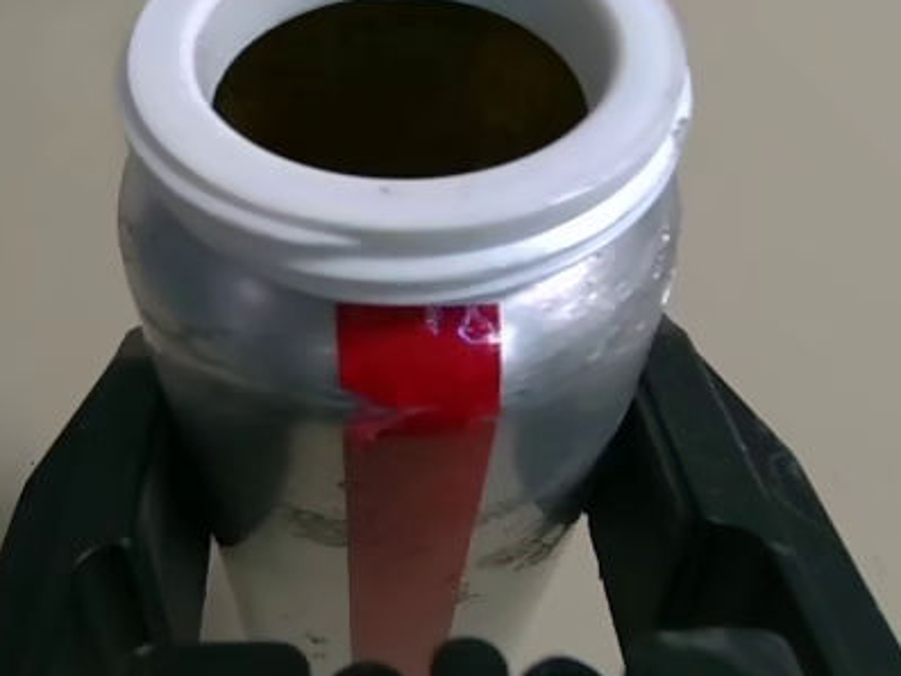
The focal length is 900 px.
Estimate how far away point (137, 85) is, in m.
0.072
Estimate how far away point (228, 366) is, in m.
0.074
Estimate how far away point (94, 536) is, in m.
0.078
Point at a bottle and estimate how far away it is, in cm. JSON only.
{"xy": [398, 309], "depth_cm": 6.8}
